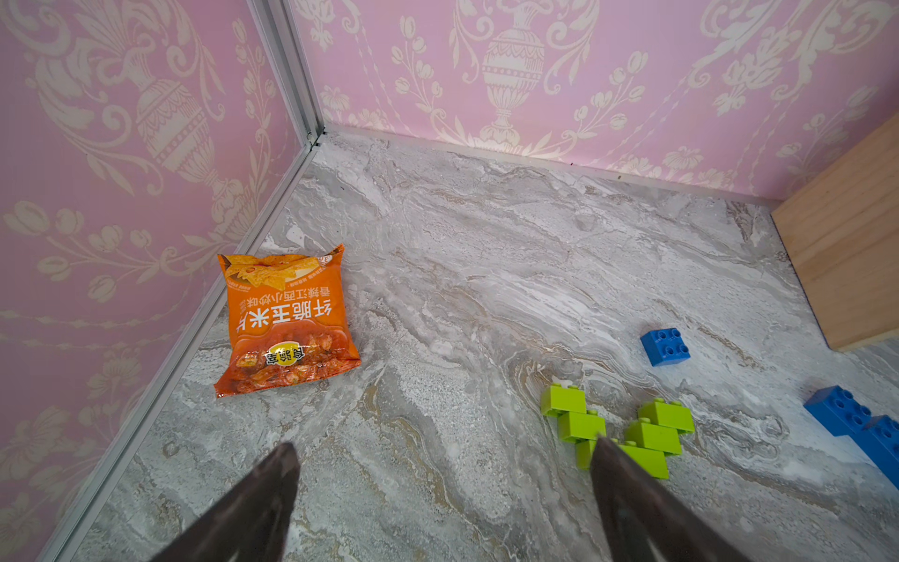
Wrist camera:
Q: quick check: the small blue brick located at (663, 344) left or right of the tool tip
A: right
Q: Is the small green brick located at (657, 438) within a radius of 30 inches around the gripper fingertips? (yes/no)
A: yes
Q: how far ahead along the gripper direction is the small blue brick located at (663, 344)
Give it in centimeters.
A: 20.4 centimeters
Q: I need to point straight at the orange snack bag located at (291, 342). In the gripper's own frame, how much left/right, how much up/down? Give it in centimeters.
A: left by 14.5 centimeters / down by 9.8 centimeters
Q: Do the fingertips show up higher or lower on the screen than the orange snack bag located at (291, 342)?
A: lower
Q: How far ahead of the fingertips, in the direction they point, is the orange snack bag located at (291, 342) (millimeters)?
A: 176 millimeters
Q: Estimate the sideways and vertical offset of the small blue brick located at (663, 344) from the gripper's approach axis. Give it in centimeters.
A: right by 23.0 centimeters / down by 12.3 centimeters
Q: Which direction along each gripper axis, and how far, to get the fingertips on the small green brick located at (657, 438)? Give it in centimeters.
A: right by 18.4 centimeters / down by 15.5 centimeters / forward by 12.3 centimeters
